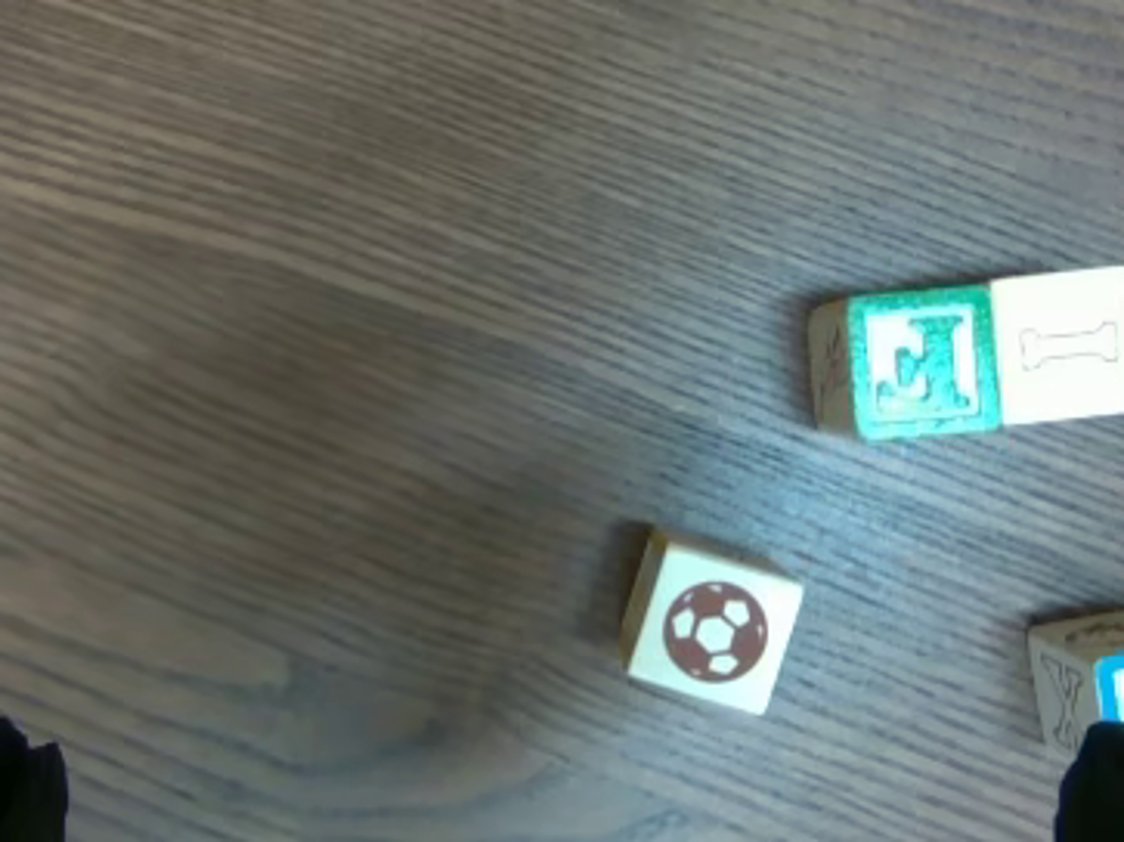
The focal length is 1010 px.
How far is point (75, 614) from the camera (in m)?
0.243
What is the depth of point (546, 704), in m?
0.242
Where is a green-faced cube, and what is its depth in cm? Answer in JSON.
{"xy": [902, 345], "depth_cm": 20.9}
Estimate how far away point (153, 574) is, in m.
0.243
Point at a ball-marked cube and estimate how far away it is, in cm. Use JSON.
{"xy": [710, 620], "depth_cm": 21.1}
